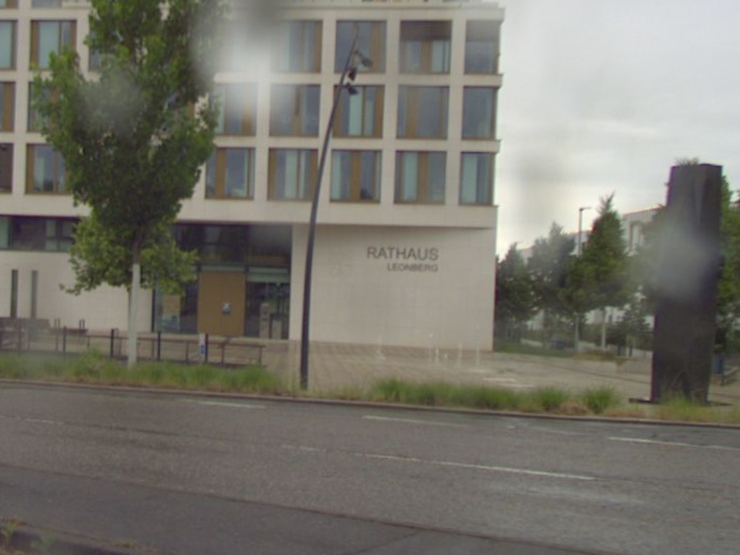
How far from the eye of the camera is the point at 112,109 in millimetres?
17870

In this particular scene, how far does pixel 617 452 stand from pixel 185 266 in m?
23.9

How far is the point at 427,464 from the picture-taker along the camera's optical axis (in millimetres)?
9591

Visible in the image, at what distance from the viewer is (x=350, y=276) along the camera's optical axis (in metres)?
56.9

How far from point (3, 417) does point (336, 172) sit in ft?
144

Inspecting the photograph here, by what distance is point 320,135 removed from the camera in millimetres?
55255

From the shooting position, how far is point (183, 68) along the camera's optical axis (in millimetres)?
18733

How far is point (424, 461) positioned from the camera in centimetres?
984

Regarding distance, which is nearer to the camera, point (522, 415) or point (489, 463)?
point (489, 463)

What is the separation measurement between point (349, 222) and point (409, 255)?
3.64m

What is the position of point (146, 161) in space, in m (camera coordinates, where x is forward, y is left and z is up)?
(18.43, 3.97, 2.03)

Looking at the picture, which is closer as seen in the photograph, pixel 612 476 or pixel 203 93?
pixel 612 476

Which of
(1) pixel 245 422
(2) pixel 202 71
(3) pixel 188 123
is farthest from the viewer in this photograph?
(3) pixel 188 123

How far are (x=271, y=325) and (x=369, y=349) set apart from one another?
5.43 meters

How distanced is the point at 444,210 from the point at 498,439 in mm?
43806

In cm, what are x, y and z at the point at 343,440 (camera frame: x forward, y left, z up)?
(1146, 31, -169)

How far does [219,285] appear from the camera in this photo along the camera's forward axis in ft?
191

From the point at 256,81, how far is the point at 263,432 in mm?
44797

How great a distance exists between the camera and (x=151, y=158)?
18459 millimetres

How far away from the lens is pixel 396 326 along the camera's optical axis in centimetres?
5642

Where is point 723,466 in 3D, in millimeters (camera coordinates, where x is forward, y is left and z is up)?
(10375, -3091, -1656)

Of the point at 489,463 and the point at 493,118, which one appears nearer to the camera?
the point at 489,463

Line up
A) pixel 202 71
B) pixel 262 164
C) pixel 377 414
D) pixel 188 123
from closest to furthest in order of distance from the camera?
pixel 377 414, pixel 202 71, pixel 188 123, pixel 262 164
